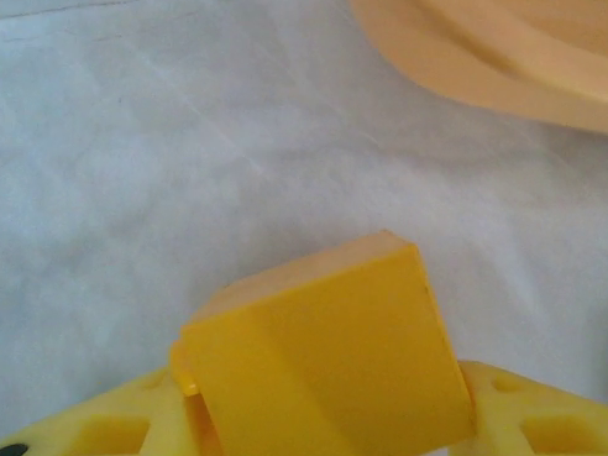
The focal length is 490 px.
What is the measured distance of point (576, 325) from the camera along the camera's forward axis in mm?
128

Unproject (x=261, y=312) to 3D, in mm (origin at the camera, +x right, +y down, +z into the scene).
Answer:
(-6, 13, 74)

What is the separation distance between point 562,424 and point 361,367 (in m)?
0.029

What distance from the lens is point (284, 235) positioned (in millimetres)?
125

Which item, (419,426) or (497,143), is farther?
(497,143)

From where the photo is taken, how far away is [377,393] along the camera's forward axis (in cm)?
7.4

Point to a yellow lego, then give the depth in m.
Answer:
(326, 367), 0.074 m

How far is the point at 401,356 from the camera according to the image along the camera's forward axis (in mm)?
73

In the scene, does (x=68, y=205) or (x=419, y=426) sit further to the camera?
(x=68, y=205)

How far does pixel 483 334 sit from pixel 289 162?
0.068m

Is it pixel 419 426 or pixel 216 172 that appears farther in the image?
pixel 216 172

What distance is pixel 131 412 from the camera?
0.241ft

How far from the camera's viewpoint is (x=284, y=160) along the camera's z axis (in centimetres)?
12.3

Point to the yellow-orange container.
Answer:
(536, 22)

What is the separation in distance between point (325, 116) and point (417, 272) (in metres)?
0.062

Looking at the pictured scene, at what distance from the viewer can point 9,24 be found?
0.120 m

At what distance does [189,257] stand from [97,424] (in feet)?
0.190

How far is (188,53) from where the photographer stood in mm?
121

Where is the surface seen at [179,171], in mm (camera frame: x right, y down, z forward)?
(-31, -14, 123)
